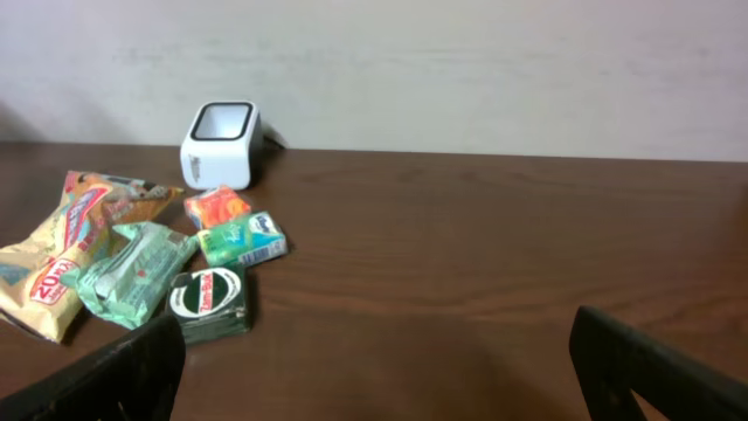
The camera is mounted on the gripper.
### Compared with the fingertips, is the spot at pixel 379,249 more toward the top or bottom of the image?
top

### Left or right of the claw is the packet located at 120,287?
left

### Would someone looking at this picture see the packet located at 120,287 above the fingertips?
yes

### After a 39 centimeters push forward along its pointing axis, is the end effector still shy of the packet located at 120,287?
no

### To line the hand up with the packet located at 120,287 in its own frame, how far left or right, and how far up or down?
20.0 centimeters to the left, then 11.0 centimeters down

